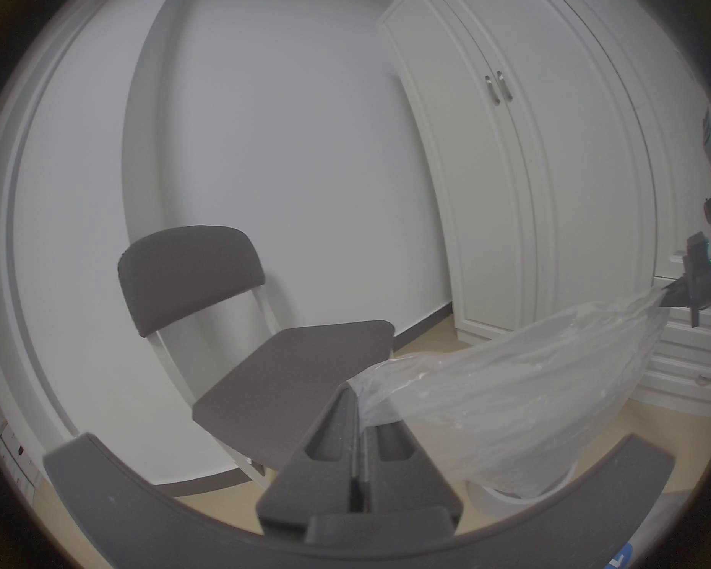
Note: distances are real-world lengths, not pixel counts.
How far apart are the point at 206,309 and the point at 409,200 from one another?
1044mm

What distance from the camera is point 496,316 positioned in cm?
72.1

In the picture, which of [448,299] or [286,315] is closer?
[286,315]

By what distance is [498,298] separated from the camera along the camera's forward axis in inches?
27.17

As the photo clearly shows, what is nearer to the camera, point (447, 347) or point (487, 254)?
point (487, 254)

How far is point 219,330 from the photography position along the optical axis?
63.9 centimetres

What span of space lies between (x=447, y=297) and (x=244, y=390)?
1.199m

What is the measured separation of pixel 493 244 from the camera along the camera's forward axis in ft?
2.104

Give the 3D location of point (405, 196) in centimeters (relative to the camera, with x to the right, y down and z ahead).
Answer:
(25.8, -45.7, 95.5)

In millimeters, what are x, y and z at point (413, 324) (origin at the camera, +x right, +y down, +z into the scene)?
(332, 228, 1091)

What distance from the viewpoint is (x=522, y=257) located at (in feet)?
1.823

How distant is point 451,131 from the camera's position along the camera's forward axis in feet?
1.952

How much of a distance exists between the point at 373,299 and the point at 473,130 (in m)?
0.821

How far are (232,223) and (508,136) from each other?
99.0 centimetres

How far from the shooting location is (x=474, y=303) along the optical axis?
31.83 inches

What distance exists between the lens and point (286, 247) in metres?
0.734

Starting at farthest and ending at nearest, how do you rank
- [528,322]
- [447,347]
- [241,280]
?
[447,347] → [528,322] → [241,280]

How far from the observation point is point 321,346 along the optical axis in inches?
17.17

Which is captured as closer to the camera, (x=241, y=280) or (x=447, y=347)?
(x=241, y=280)

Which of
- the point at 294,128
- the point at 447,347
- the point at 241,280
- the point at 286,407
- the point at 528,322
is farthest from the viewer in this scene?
the point at 447,347

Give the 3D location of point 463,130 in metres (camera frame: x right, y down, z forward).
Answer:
(0.398, -0.569, 0.556)

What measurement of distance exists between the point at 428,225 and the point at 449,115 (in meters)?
0.583

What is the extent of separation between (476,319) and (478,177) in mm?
611
